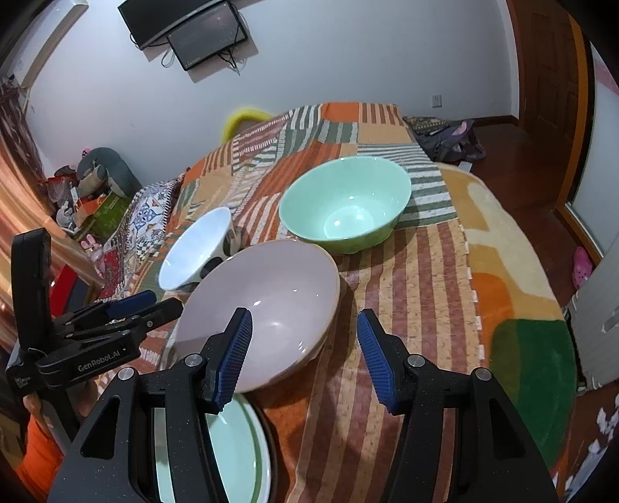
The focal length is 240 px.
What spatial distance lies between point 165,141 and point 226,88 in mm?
529

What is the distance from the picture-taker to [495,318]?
0.481ft

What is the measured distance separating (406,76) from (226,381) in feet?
5.457

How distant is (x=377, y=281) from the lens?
0.211 metres

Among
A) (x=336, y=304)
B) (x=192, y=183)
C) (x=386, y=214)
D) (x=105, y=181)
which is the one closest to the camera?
(x=336, y=304)

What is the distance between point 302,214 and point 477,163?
1.408 meters

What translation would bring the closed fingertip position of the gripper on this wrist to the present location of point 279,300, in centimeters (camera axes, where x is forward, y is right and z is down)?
(10.1, -2.4, 0.5)

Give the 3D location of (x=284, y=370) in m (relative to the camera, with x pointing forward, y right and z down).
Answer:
(0.135, -0.011, 0.069)

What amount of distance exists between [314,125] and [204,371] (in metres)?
0.623

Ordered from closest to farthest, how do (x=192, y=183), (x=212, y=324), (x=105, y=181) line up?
(x=212, y=324)
(x=192, y=183)
(x=105, y=181)

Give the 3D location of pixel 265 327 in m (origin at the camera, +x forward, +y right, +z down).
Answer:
(0.228, -0.037, 0.069)

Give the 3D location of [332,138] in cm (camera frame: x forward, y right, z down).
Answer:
(48.0, 6.6, -26.2)

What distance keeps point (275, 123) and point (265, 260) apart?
566mm

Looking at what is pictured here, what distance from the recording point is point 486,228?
20.5cm

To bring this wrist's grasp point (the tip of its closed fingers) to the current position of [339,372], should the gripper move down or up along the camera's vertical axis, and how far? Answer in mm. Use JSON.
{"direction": "down", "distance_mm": 53}

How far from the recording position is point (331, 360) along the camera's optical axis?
0.178 meters

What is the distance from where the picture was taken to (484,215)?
218 mm

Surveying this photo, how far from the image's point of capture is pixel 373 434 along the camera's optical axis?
0.134m

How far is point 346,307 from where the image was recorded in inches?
8.13

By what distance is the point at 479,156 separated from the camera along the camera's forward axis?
103.7cm

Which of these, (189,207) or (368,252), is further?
(189,207)

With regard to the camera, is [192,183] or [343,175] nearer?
[343,175]

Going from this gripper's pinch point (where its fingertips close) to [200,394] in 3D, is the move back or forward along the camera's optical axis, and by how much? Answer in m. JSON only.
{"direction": "back", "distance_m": 0.067}

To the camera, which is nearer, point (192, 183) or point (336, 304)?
point (336, 304)

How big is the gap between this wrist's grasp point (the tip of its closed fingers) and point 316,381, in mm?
73

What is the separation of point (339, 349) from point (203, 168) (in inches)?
28.54

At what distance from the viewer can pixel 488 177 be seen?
98.4 centimetres
